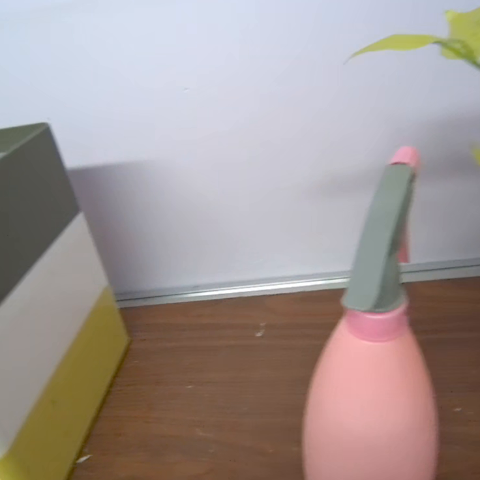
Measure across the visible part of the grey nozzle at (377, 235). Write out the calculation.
Physical size ≈ 6.4 cm
Edge pixels: (372, 312), (383, 171)
Apparent size = √((383 − 372)² + (312 − 171)²) = 141 px
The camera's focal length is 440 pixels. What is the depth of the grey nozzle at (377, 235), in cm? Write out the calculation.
Depth = focal length × physical size ÷ apparent size = 440 × 6.4 ÷ 141 = 20.0 cm
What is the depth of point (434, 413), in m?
0.251
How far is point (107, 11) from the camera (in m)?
0.379
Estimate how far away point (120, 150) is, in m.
0.440
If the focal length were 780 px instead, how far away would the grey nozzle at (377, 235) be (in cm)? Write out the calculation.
Depth = focal length × physical size ÷ apparent size = 780 × 6.4 ÷ 141 = 35.4 cm
